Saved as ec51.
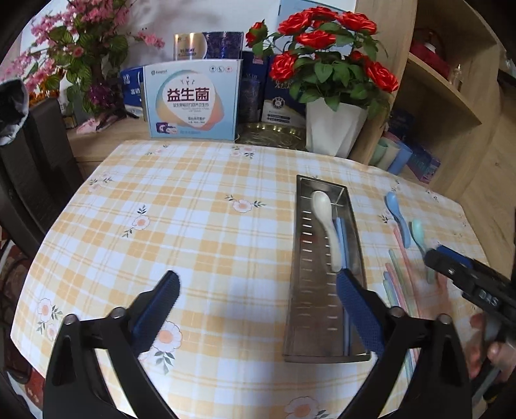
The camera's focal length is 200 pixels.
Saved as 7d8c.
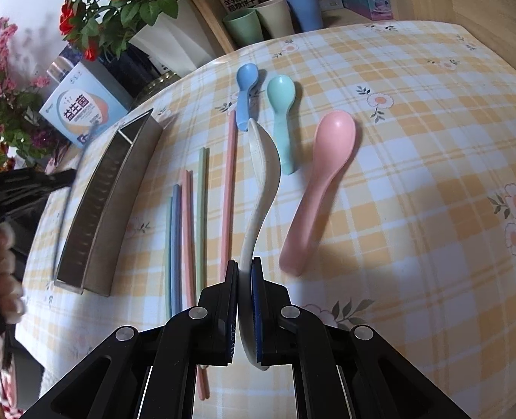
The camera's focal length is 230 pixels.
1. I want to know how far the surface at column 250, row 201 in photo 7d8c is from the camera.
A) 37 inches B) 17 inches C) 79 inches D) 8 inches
D) 8 inches
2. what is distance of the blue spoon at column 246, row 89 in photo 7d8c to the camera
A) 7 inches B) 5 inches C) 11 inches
C) 11 inches
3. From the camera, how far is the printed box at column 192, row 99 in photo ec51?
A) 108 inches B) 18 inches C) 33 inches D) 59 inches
B) 18 inches
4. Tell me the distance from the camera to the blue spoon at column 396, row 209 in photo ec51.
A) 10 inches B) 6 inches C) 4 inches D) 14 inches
D) 14 inches
